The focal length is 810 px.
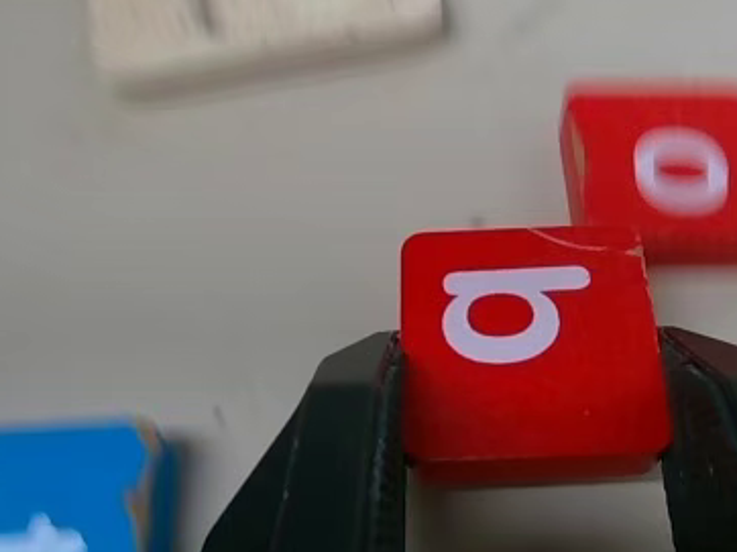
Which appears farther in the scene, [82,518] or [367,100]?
[367,100]

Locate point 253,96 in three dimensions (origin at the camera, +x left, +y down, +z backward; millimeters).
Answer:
(19, -31, -140)

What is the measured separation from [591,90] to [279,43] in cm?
5.6

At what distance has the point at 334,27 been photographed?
0.481 ft

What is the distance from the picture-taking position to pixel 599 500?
0.332ft

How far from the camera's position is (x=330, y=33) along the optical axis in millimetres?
146

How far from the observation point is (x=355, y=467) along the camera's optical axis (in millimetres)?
69

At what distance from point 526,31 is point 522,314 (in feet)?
0.230

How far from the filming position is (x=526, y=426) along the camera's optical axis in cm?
8.7

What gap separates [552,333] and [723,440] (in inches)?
1.05

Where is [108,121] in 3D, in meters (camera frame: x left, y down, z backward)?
(0.043, -0.026, -0.139)

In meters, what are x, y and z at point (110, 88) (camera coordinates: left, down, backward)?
(0.044, -0.032, -0.142)

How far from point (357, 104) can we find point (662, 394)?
0.244 feet

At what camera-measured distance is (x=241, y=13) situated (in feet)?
0.492

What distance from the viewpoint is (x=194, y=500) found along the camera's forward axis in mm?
106

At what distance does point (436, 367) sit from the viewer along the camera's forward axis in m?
0.093

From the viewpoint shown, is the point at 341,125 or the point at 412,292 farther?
the point at 341,125

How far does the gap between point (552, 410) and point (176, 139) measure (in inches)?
3.16

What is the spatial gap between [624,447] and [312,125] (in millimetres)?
77

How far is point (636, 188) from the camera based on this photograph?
0.377ft

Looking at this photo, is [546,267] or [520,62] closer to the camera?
[546,267]
